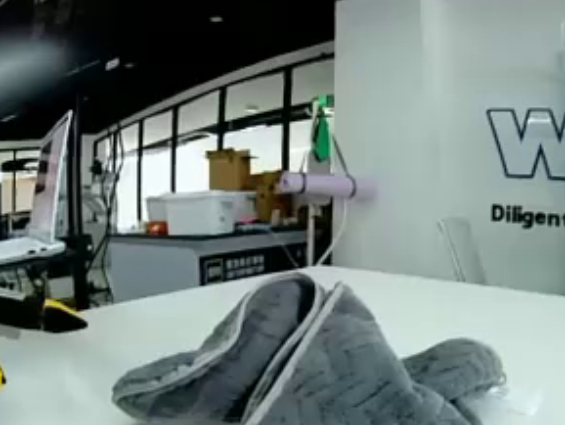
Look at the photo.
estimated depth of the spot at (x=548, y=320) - 52 cm
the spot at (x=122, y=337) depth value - 49 cm
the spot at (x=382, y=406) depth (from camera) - 22 cm
